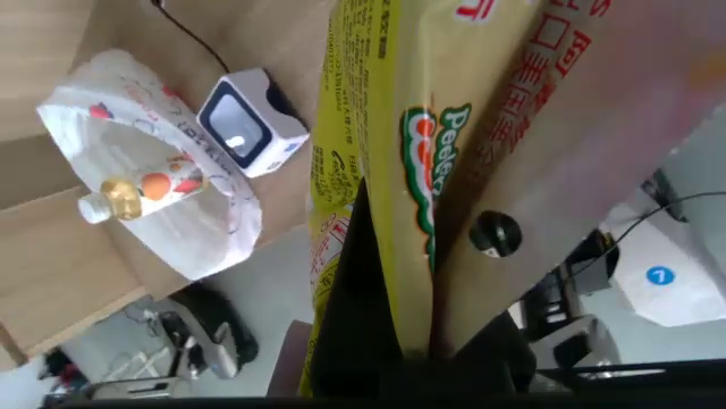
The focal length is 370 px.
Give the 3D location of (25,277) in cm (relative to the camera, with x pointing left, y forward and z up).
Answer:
(70.0, 76.3, -15.4)

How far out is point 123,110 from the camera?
0.504 metres

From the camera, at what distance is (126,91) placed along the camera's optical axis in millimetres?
508

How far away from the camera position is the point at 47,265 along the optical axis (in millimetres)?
794

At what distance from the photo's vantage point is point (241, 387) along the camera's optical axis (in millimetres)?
2243

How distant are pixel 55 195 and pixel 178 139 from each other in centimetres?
55.3

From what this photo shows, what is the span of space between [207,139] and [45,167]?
1.841ft

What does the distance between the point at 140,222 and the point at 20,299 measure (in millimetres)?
420

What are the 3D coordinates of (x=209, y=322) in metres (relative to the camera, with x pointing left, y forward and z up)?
(0.807, 1.945, -0.624)

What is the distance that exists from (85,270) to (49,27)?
0.523m

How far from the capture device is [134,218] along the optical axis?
0.531m

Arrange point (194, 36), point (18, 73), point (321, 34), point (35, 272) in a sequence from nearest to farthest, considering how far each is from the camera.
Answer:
point (321, 34) → point (194, 36) → point (18, 73) → point (35, 272)

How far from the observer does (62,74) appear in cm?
69.7

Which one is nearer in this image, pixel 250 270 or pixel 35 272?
pixel 35 272

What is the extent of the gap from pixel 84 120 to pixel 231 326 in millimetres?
1715

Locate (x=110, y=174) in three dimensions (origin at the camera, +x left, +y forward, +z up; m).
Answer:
(0.406, 0.593, 0.047)

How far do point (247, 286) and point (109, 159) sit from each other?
4.564ft

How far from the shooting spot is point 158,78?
0.561 m

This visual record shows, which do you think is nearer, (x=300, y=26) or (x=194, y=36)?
(x=300, y=26)

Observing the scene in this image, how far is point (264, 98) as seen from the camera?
456 millimetres

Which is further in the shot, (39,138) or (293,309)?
(293,309)

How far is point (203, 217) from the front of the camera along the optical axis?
636mm

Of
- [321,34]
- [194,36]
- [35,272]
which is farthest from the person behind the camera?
[35,272]
